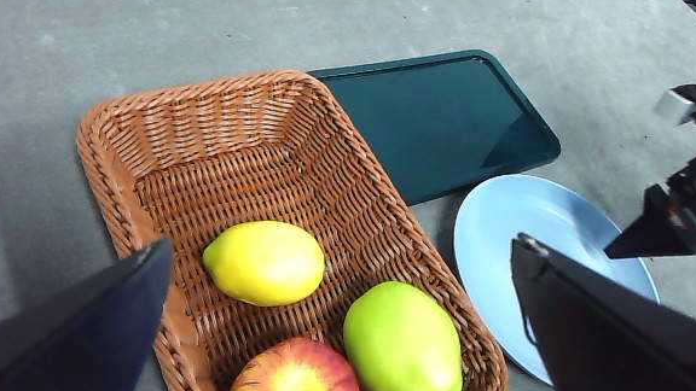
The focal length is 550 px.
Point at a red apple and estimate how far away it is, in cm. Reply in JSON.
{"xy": [295, 386], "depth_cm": 29.6}
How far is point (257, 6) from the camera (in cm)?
59.6
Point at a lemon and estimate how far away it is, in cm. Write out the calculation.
Pixel: (264, 262)
Edges: (203, 263), (325, 263)
Size in the image = 325 - 203 = 122 px
Actual size ≈ 8.0 cm
Distance from the camera = focal length · actual size / size in the image = 550 · 8.0 / 122 = 36.1 cm
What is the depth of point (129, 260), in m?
0.12
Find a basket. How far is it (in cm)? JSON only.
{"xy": [191, 135], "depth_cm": 43.2}
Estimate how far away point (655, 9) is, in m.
0.92
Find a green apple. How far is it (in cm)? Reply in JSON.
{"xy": [404, 350], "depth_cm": 32.4}
